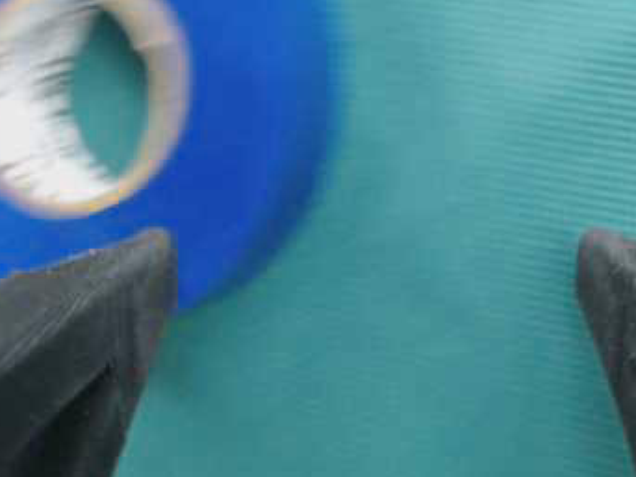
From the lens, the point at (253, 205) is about 16.7 cm away.
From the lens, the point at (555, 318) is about 17.1 cm away.
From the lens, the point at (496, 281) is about 17.4 cm away.
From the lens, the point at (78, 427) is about 14.0 cm away.
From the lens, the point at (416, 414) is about 18.1 cm away.
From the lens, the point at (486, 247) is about 17.5 cm away.
